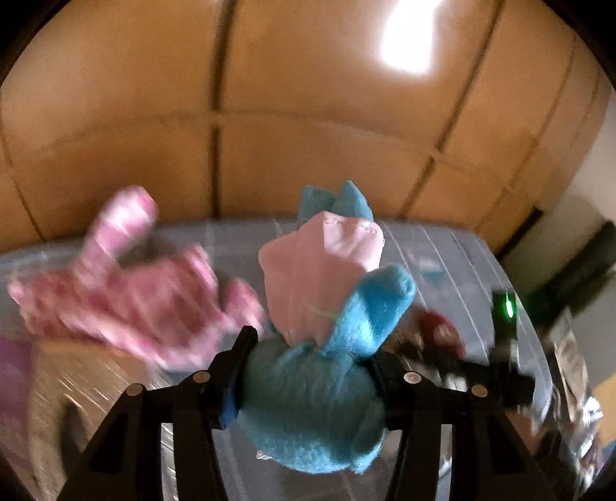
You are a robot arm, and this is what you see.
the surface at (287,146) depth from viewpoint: 0.301m
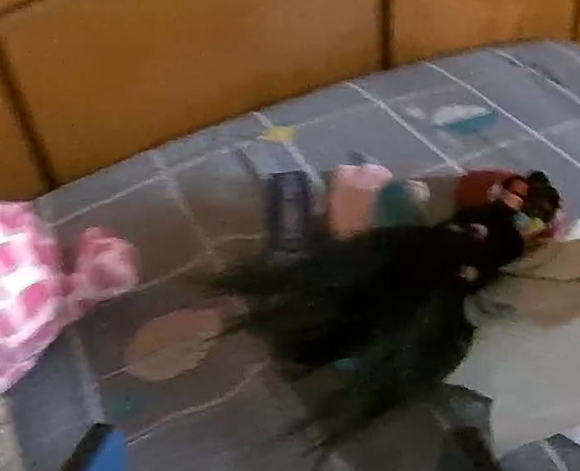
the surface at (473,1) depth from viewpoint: 0.560m
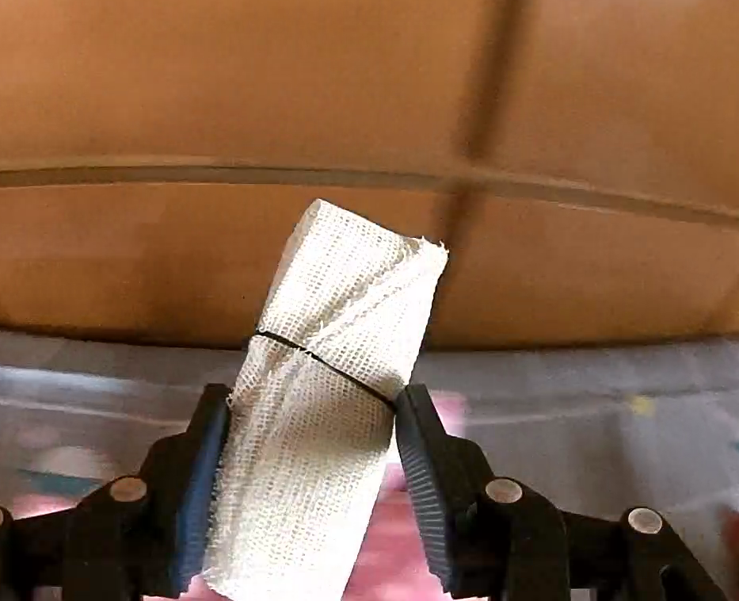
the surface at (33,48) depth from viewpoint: 0.190m
